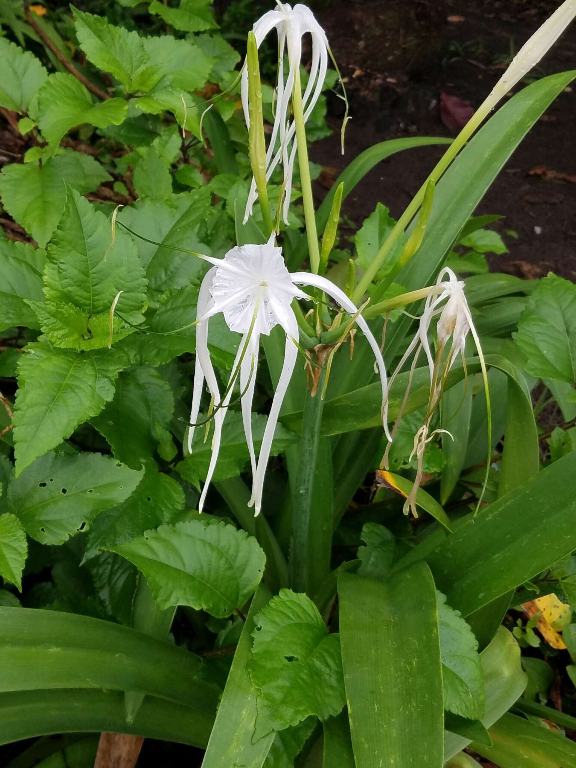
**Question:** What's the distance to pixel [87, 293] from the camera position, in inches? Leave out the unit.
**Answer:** 26.3

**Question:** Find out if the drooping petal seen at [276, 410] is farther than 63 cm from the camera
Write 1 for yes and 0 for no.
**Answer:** 0

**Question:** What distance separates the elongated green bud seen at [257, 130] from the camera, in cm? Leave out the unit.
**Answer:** 45.2

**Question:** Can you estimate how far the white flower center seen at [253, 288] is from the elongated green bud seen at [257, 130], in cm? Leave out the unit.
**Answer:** 11.0

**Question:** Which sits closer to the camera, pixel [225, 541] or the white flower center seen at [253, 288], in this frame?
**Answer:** white flower center seen at [253, 288]

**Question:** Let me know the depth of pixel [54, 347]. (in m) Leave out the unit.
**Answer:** 0.659

